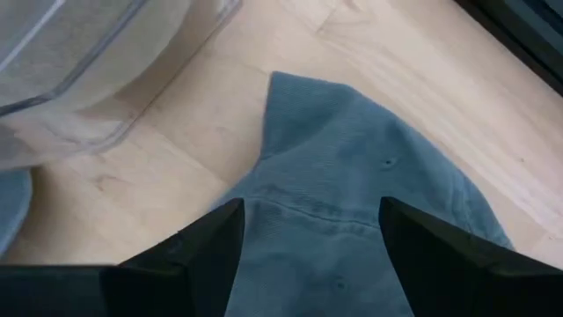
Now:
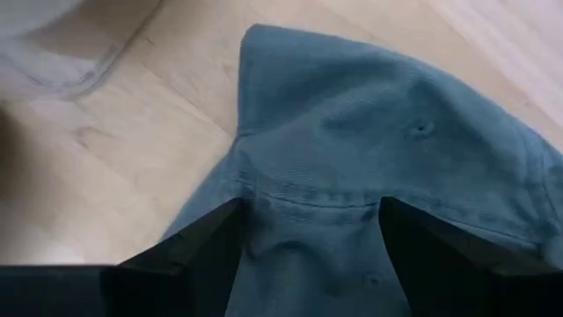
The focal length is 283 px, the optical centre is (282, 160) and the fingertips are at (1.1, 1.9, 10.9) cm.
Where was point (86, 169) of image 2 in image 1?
[102, 209]
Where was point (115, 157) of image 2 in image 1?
[127, 199]
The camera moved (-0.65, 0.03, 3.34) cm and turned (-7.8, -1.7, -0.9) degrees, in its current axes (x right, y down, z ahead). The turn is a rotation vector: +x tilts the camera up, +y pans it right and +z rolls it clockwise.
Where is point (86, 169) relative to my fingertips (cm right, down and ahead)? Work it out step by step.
Match in image 1: (102, 209)
Lens distortion: small
Corrected for the turn = (102, 209) rotated by (7.8, 1.7, 0.9) degrees = (115, 167)
Parallax in x = 115 − 86 = 29 px
Pixels from centre = 115 − 282 = -167 px
Depth = (focal length × move right − pixels from centre × move ahead) / parallax = (283 × (-0.65) − (-167) × 3.34) / 29 = (-183.95 − (-557.78)) / 29 = 373.83 / 29 = 12.9 cm
Right of the camera = (x − centre x) × depth / focal length = (86 − 282) × 12.9 / 283 = -8.9 cm
Down from the camera = (y − centre y) × depth / focal length = (169 − 160) × 12.9 / 283 = 0.4 cm
Offset = (right, down, depth) − fingertips = (-8.9, 0.4, 12.9) − (1.1, 1.9, 10.9) = (-10.0, -1.5, 2.0) cm
Is that point where the fingertips would close? no
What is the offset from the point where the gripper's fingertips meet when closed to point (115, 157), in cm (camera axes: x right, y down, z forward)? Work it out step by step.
Match in image 1: (127, 199)
Lens distortion: small
Corrected for the turn = (127, 199) rotated by (7.8, 1.7, 0.9) degrees = (139, 158)
Parallax in x = 139 − 115 = 24 px
Pixels from centre = 139 − 282 = -143 px
Depth = (focal length × move right − pixels from centre × move ahead) / parallax = (283 × (-0.65) − (-143) × 3.34) / 24 = (-183.95 − (-477.62)) / 24 = 293.67 / 24 = 12.2 cm
Right of the camera = (x − centre x) × depth / focal length = (115 − 282) × 12.2 / 283 = -7.2 cm
Down from the camera = (y − centre y) × depth / focal length = (157 − 160) × 12.2 / 283 = -0.1 cm
Offset = (right, down, depth) − fingertips = (-7.2, -0.1, 12.2) − (1.1, 1.9, 10.9) = (-8.3, -2.0, 1.3) cm
Is that point where the fingertips would close? no
